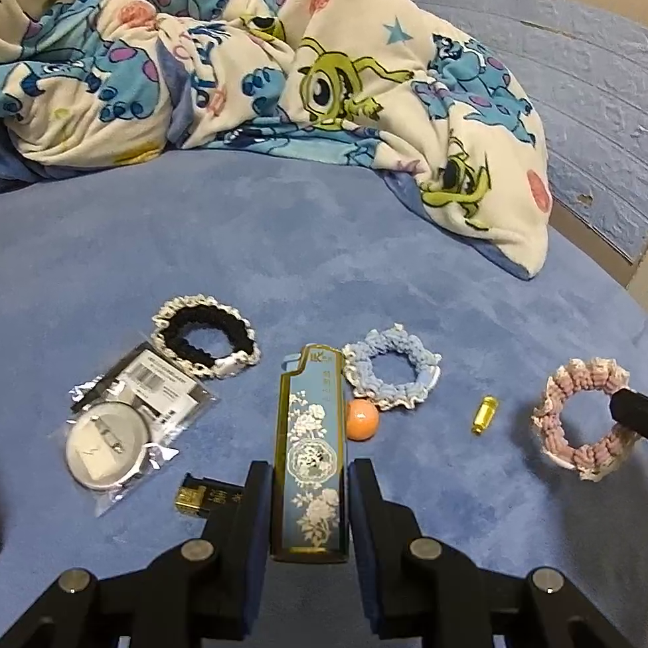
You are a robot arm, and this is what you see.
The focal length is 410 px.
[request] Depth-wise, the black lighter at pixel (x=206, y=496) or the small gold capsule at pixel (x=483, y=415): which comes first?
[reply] The black lighter.
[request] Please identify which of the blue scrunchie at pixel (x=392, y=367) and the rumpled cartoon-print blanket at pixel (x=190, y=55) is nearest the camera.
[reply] The blue scrunchie.
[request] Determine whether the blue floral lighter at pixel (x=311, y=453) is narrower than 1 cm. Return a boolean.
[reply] False
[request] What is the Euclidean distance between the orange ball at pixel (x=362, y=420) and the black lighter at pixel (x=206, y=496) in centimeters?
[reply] Around 9.6 cm.
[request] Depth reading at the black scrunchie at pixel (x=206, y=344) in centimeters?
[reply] Around 27.8 cm.
